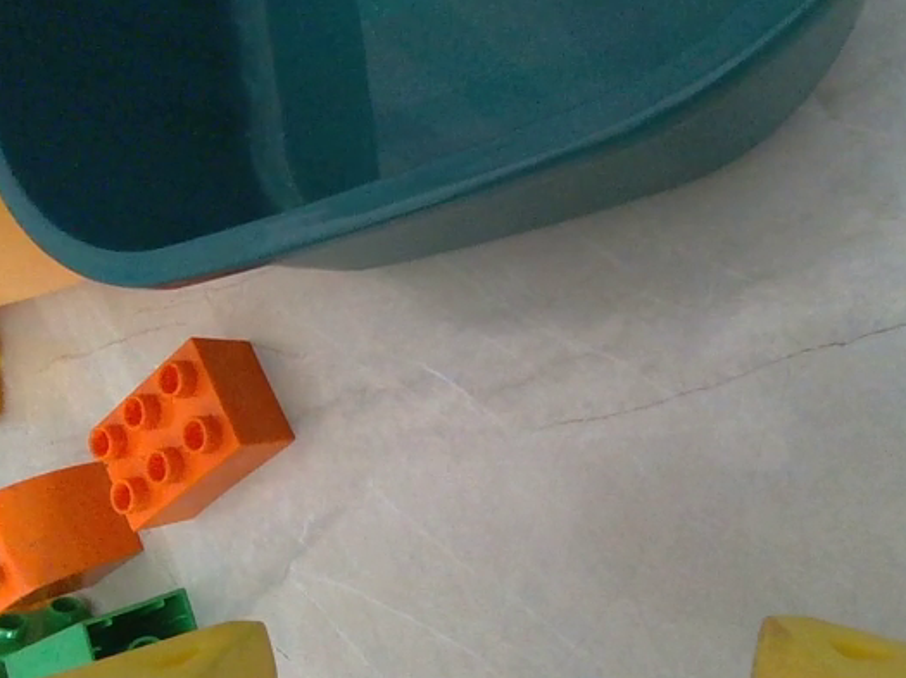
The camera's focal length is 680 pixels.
Sliding the orange studded block seen at x=204, y=421 over to the orange lego seen at x=44, y=535 would move it in the image in this vertical direction: down.
The horizontal direction the orange lego seen at x=44, y=535 must move in the image to reach the orange studded block seen at x=204, y=421 is right.
